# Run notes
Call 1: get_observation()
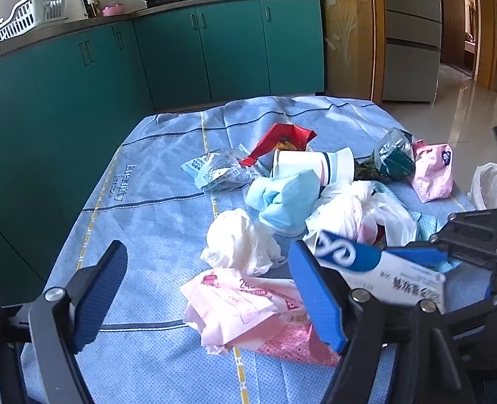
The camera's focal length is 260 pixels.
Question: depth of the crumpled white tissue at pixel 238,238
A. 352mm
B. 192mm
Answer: B.

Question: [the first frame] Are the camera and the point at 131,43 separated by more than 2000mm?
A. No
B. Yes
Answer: A.

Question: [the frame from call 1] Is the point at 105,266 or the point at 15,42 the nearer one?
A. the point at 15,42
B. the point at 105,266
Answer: B.

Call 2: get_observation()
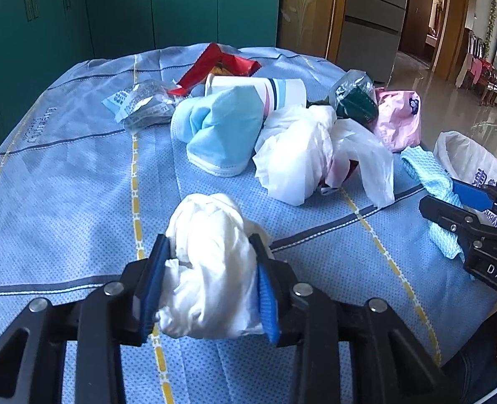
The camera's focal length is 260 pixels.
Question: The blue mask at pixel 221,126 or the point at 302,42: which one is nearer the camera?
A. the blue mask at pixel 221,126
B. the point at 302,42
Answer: A.

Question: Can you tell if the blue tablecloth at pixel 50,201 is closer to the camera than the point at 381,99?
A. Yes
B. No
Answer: A.

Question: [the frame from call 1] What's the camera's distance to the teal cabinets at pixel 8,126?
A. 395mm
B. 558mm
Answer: A.

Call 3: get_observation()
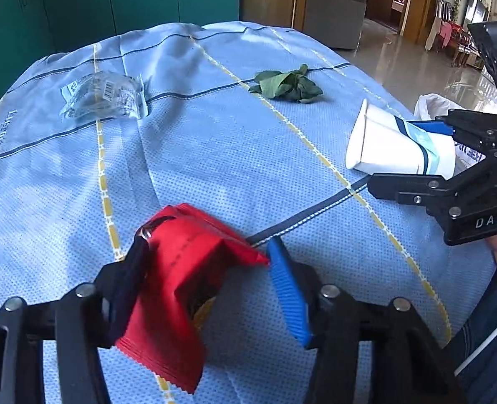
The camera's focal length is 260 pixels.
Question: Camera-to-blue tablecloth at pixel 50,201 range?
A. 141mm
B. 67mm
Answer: A.

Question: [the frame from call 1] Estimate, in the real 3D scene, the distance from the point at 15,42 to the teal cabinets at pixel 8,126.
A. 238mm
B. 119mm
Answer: A.

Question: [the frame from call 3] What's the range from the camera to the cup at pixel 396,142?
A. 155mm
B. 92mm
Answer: A.

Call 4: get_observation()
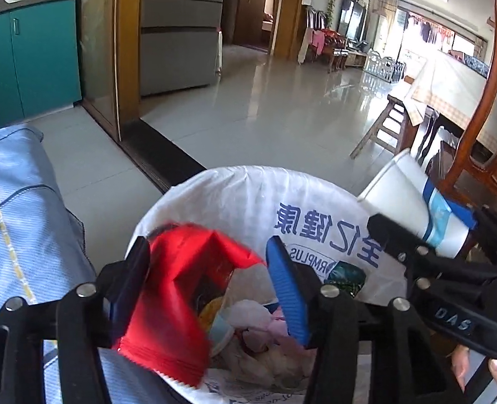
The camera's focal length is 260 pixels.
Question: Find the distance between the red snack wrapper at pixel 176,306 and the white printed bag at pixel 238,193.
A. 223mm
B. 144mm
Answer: A.

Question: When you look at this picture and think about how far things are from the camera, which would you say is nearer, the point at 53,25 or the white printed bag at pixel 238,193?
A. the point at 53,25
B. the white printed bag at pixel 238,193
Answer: B.

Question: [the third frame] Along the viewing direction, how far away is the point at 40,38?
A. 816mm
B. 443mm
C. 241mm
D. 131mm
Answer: A.

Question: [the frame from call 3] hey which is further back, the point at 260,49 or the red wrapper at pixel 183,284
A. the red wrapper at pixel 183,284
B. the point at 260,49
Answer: B.

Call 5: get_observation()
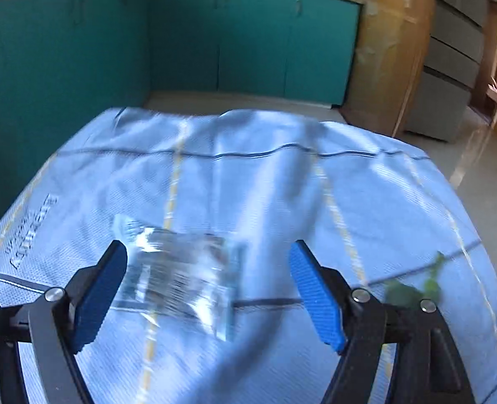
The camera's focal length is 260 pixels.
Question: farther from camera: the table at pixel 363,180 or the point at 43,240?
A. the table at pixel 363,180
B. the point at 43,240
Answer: A.

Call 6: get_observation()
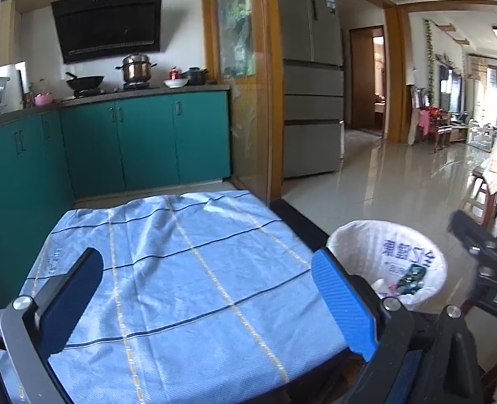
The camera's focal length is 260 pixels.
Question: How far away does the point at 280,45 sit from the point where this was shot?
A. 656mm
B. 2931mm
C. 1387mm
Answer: C.

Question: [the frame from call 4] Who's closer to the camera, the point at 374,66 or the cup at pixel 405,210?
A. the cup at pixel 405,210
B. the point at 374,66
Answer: A.

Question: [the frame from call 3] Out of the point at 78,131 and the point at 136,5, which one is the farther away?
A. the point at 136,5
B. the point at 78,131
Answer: A.

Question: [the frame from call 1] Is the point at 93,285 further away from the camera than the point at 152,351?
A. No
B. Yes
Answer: A.

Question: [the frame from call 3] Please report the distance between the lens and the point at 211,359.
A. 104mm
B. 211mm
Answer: A.

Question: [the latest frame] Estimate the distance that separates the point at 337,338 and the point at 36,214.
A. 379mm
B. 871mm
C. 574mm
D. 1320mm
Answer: D.

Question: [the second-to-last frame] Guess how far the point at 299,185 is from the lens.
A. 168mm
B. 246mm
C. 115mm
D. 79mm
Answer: B.

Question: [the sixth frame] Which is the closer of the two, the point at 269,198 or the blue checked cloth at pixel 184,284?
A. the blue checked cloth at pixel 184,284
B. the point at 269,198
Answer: A.

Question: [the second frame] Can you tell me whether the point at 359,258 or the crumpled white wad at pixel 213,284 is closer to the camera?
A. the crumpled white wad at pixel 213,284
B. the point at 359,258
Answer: A.

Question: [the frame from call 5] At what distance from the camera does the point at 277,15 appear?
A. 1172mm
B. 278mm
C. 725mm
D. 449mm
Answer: A.

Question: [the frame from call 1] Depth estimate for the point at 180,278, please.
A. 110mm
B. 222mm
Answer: B.

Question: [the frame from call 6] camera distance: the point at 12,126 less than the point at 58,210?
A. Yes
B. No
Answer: A.

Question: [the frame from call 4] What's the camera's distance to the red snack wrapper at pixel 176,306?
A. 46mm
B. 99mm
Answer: B.

